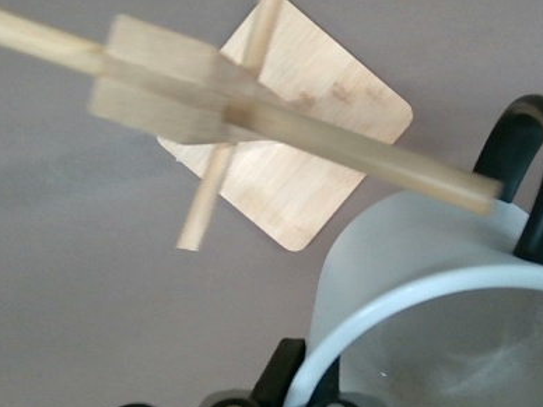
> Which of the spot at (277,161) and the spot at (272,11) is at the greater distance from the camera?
the spot at (277,161)
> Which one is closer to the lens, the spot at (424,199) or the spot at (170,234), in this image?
the spot at (424,199)
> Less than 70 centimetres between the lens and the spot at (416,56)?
yes
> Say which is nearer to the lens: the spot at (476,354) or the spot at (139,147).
the spot at (476,354)
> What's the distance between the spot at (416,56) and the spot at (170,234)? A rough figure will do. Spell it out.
twenty-six centimetres
